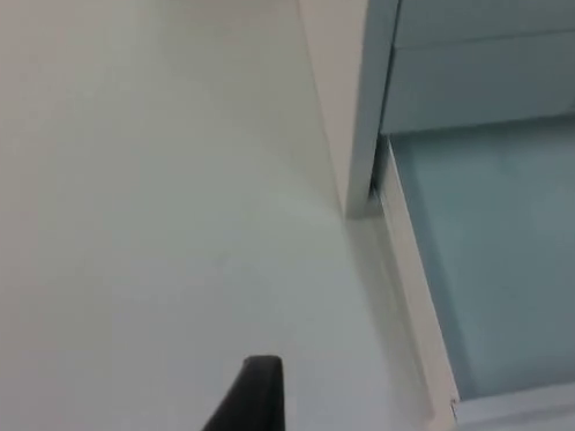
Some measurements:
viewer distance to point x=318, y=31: 52.2 cm.
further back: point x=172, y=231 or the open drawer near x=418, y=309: Point x=172, y=231.
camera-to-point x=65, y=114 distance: 56.5 cm.
